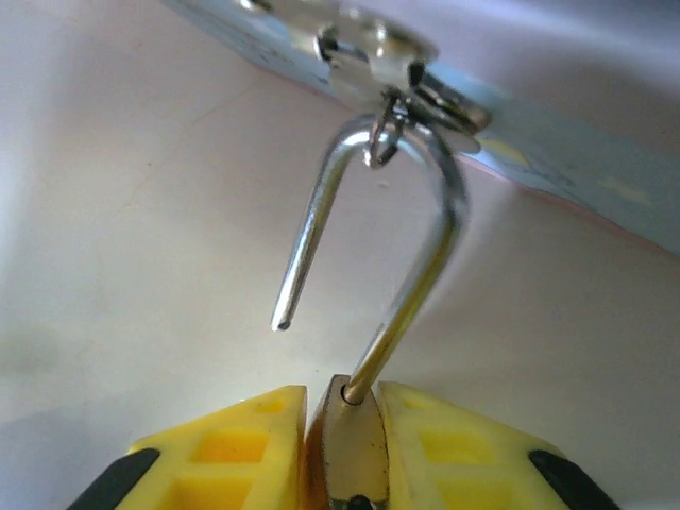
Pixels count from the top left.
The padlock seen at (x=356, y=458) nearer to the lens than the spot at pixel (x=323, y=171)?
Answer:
yep
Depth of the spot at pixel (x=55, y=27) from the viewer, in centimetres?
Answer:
Its depth is about 18.3 centimetres.
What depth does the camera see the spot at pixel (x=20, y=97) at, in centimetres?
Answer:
I'd estimate 19.6 centimetres.
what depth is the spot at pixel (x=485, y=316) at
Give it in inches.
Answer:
Its depth is about 3.5 inches.
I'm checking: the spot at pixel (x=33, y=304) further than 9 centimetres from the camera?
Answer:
yep
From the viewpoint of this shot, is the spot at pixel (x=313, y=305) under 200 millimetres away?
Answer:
yep
